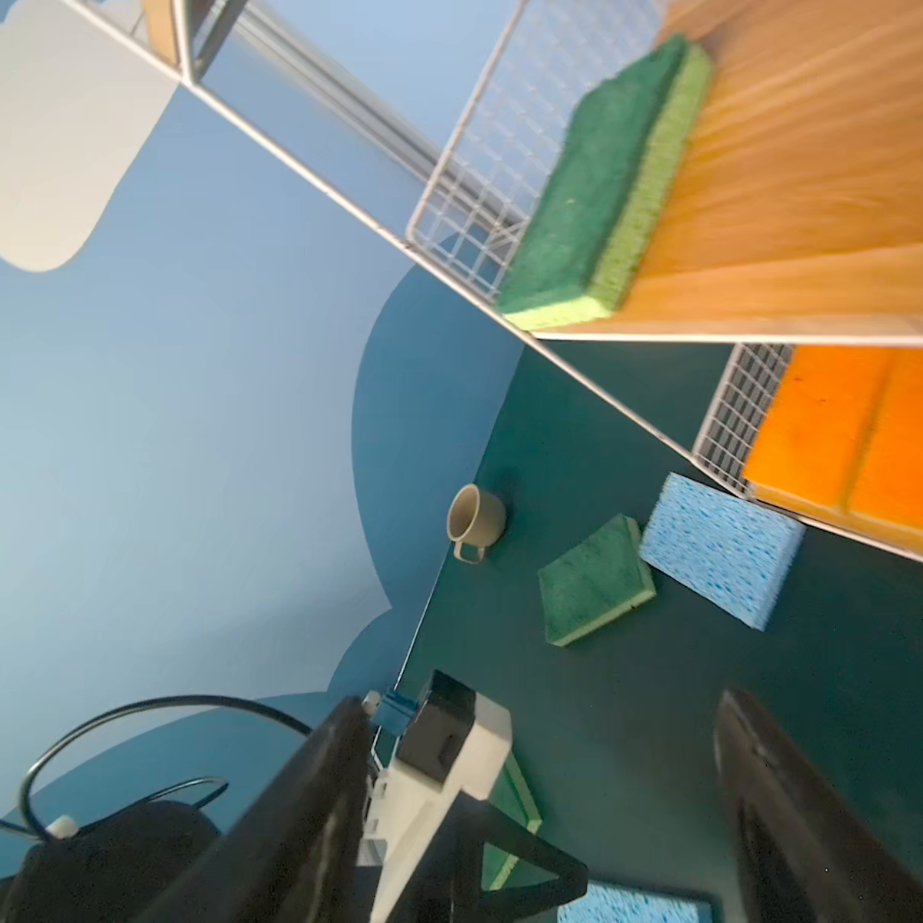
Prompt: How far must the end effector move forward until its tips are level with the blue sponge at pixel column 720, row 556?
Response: 253 mm.

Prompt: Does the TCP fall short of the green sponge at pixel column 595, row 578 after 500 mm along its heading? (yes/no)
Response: No.

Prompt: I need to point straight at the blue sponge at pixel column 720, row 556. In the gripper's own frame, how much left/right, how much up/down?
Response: 144 mm to the right, then 164 mm down.

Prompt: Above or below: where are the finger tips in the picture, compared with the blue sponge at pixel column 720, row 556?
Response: Below.

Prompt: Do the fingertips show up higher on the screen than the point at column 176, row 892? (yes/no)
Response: Yes.

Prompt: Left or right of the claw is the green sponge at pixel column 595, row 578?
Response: Right.

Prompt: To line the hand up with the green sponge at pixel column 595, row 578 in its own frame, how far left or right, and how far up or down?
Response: 59 mm to the right, then 231 mm down.

